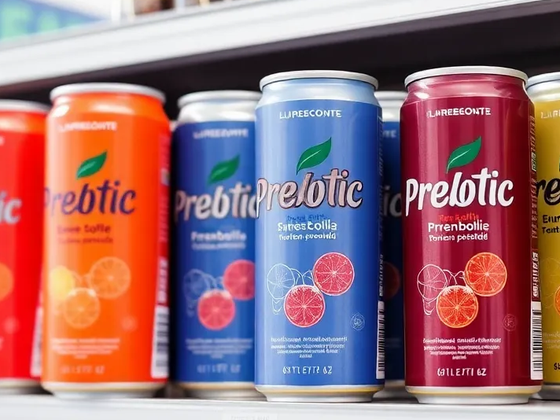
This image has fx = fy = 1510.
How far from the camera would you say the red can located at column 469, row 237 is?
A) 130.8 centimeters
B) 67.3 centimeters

B

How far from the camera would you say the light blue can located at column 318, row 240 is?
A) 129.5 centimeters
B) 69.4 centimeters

B

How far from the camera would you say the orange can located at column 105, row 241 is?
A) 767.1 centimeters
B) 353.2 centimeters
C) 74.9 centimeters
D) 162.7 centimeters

C

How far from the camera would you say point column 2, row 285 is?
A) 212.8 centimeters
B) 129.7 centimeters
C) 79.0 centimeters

C

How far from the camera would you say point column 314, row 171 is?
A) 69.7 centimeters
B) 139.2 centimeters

A

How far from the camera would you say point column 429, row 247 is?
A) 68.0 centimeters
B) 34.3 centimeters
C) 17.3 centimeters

A

